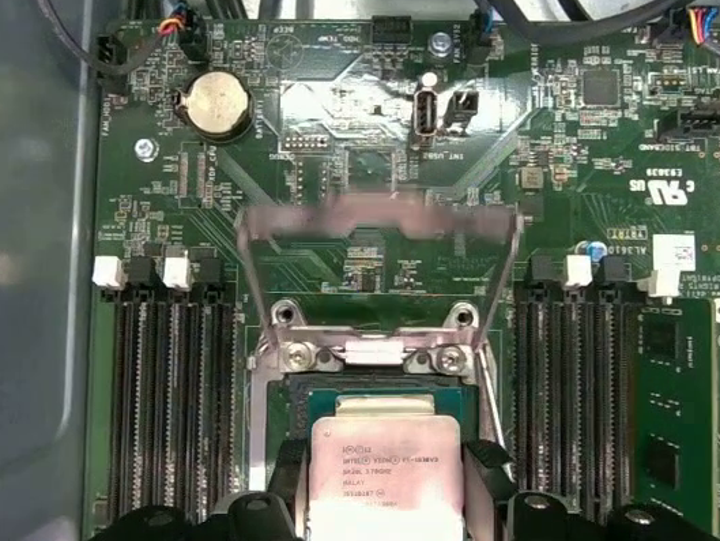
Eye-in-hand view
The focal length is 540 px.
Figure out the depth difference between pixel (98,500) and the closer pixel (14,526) 2.7cm.
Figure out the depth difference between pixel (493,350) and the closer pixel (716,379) 3.3cm.
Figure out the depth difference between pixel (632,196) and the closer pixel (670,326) 2.3cm.
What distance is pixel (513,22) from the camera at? 15.2cm.
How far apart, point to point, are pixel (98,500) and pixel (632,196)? 19.3cm.
